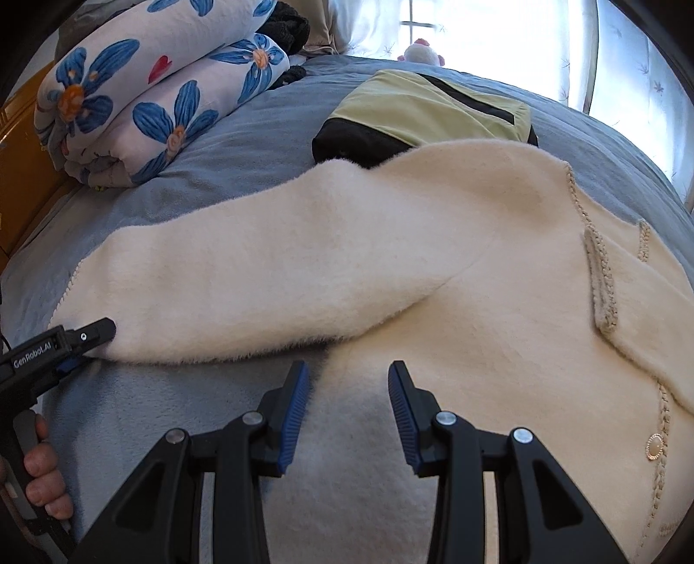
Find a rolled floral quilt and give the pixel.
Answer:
[152,96]

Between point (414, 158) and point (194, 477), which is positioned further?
point (414, 158)

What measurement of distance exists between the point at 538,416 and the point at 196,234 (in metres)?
0.296

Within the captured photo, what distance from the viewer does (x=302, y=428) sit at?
4.78 inches

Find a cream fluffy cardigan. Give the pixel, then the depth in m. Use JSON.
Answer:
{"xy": [499, 304], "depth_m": 0.153}

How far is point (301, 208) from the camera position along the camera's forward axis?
0.203 meters

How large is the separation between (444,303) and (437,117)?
0.836 ft

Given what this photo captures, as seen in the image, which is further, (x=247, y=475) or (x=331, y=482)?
(x=331, y=482)

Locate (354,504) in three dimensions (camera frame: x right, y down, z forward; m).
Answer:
(0.003, 0.099, 0.100)

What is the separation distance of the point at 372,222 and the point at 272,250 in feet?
0.243

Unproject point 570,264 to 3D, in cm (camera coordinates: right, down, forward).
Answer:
(19.8, -3.0, 17.4)

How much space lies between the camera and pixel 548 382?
12.2 centimetres

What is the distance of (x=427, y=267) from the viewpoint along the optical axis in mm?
164

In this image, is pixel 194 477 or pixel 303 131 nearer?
pixel 194 477

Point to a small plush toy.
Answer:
[421,50]

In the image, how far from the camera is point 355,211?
0.619ft

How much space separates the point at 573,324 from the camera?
0.141 metres

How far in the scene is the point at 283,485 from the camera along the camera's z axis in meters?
0.105

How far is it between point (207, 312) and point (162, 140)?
0.404 metres

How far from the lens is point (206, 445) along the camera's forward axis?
0.214 feet
